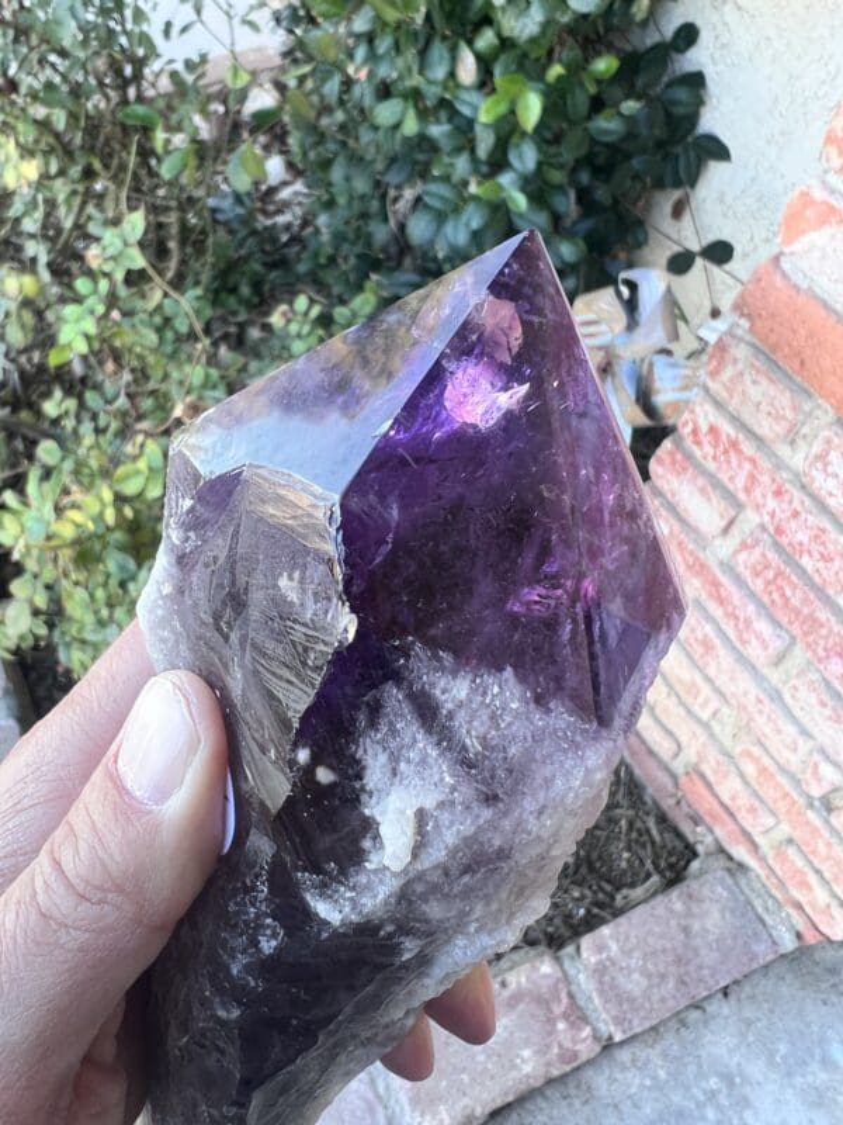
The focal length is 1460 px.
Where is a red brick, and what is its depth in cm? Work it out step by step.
Pixel: (673, 952)
Opposite edges: (595, 994), (753, 910)
Size in pixels = sqrt((753 - 595)**2 + (994 - 910)**2) = 179 px
Real size ~ 18.0 cm
Distance = focal length * real size / size in pixels = 1460 * 18.0 / 179 = 146.8 cm
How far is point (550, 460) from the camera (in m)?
0.848
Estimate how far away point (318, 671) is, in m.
0.843
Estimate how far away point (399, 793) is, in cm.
87.4
